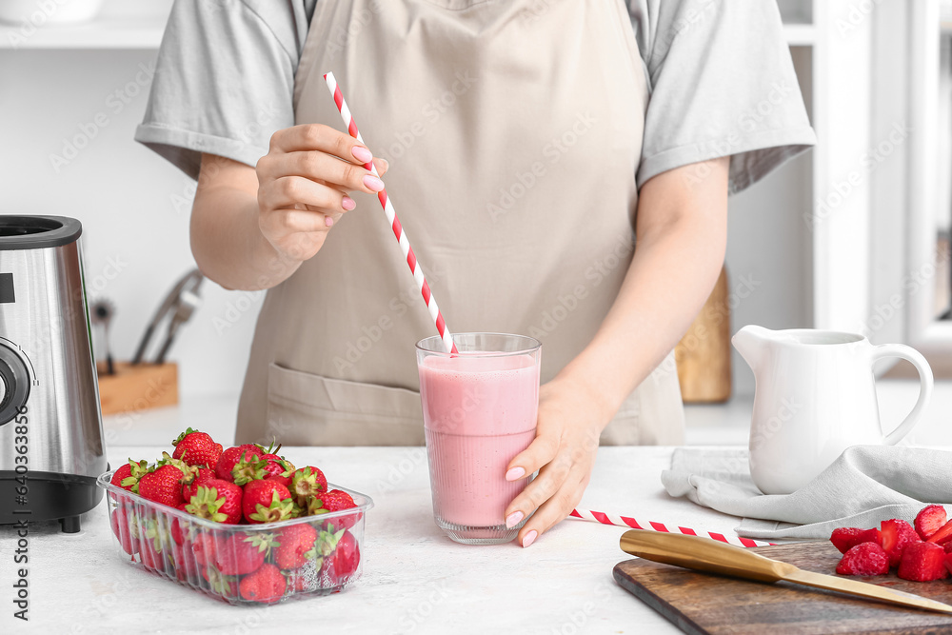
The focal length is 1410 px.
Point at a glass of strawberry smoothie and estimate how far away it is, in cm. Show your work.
Pixel: (478, 428)
Edge pixels: (470, 543), (484, 333)
Size in the image = √((484 − 470)² + (543 − 333)²) = 210 px
True size ≈ 13.5 cm
Depth = focal length × true size / size in the image = 1410 × 13.5 / 210 = 90.6 cm
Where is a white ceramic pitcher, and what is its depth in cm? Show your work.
Pixel: (815, 400)
Edge pixels: (750, 442), (908, 347)
Size in the image = √((908 − 750)² + (442 − 347)²) = 184 px
True size ≈ 12.4 cm
Depth = focal length × true size / size in the image = 1410 × 12.4 / 184 = 95.0 cm
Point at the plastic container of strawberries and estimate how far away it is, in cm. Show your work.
Pixel: (238, 547)
Edge pixels: (112, 534), (362, 561)
Size in the image = √((362 − 112)² + (561 − 534)²) = 251 px
True size ≈ 14.5 cm
Depth = focal length × true size / size in the image = 1410 × 14.5 / 251 = 81.5 cm
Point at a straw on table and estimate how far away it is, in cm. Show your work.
Pixel: (662, 526)
Edge pixels: (570, 513), (772, 544)
Size in the image = √((772 − 570)² + (544 − 513)²) = 204 px
True size ≈ 13.4 cm
Depth = focal length × true size / size in the image = 1410 × 13.4 / 204 = 92.6 cm
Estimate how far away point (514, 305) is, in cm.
119.5
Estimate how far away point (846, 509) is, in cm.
90.2
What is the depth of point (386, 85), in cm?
118.8
